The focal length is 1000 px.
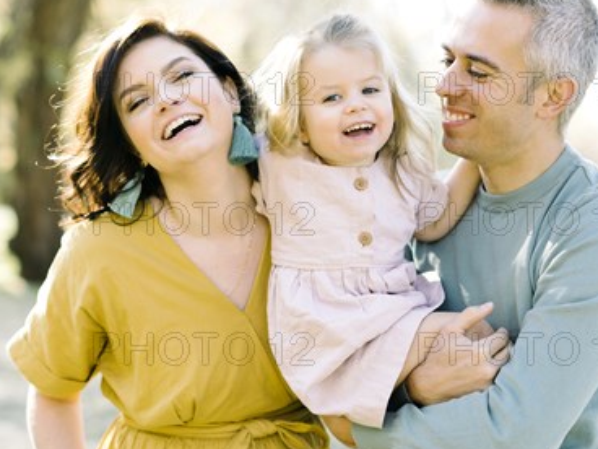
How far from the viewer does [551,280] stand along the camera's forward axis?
6.63ft

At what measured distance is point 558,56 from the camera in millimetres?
2187

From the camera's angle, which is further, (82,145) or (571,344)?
(82,145)

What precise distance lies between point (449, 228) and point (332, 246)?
0.96 ft

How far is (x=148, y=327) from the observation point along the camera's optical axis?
2.19 metres

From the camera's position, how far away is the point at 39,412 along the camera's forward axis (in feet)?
7.65

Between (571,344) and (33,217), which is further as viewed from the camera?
(33,217)

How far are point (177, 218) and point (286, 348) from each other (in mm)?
389

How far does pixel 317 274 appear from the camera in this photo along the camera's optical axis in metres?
2.27

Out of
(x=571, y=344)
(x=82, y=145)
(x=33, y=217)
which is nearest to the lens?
(x=571, y=344)

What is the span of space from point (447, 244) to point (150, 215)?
0.71 metres

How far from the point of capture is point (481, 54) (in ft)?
7.22

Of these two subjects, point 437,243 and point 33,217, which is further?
point 33,217

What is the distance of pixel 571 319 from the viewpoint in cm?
196

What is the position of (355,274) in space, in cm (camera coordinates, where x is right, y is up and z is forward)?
(13, -12, 234)

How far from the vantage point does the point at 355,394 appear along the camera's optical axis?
7.03ft

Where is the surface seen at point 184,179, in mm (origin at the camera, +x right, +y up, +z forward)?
(-255, 99, 2223)

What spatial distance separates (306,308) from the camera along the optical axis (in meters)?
2.18

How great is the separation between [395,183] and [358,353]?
18.6 inches

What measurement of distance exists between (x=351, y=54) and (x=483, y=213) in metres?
0.50

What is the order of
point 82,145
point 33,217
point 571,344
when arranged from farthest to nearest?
point 33,217, point 82,145, point 571,344

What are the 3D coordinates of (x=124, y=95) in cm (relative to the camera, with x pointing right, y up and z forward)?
(-39, 29, 221)

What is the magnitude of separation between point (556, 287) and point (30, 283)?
11.6 meters
